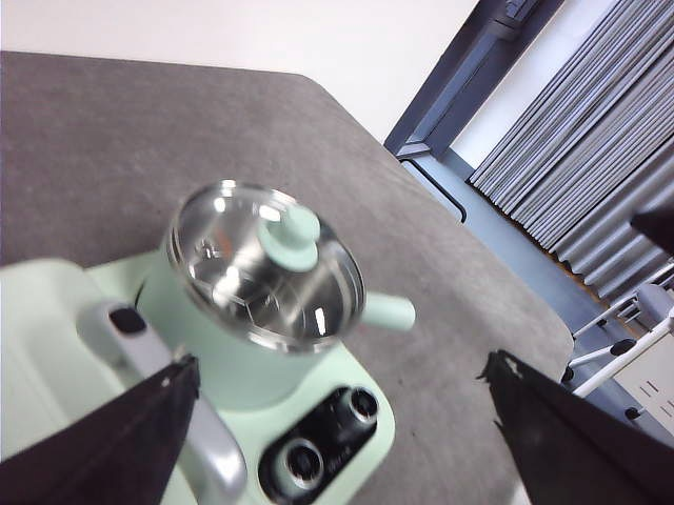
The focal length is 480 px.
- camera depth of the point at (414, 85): 155.9 centimetres
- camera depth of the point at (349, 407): 39.8 centimetres
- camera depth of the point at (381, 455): 40.6 centimetres
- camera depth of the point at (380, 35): 119.8 centimetres
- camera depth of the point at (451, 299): 75.1 centimetres
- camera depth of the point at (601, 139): 304.1 centimetres
